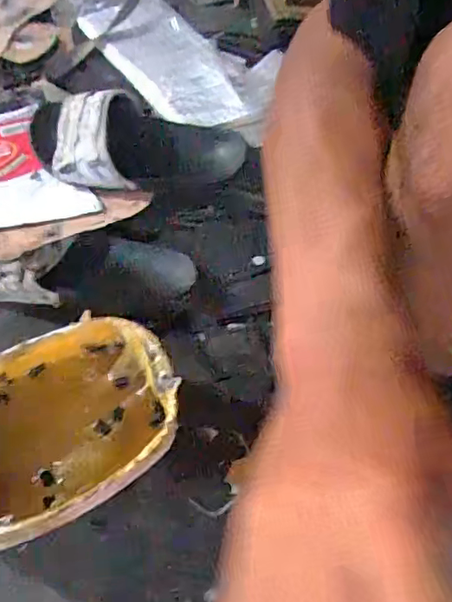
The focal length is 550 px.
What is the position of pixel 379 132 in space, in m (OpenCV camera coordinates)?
(0.071, -0.079, 0.266)

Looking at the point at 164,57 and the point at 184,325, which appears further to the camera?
the point at 164,57

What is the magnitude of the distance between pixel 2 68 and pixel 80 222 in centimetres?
29.8

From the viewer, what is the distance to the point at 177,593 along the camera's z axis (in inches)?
17.28

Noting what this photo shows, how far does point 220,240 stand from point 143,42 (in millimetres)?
330

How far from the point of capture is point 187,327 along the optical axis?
1.785ft

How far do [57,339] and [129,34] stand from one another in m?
0.503

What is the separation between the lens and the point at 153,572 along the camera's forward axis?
0.444m

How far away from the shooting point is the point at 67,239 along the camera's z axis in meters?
0.545

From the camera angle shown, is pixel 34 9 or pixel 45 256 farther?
pixel 34 9

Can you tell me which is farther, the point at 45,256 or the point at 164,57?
the point at 164,57

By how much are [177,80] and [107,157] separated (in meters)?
0.182

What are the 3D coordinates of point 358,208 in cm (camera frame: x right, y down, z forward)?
(6.0, -4.3, 26.1)

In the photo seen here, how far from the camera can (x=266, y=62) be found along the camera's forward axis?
2.549 ft

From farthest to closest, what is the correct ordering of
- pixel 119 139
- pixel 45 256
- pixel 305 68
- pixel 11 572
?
pixel 119 139
pixel 45 256
pixel 11 572
pixel 305 68

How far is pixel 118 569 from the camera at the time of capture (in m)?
0.441

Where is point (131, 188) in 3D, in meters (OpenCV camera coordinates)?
(-0.105, -0.124, 0.600)

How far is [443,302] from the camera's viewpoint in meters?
0.272

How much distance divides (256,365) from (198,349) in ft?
0.191

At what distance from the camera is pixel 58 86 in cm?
67.0

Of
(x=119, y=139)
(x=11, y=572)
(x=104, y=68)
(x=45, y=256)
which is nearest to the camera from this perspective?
(x=11, y=572)

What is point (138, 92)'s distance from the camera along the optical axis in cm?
65.7

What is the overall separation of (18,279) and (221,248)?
0.210 m
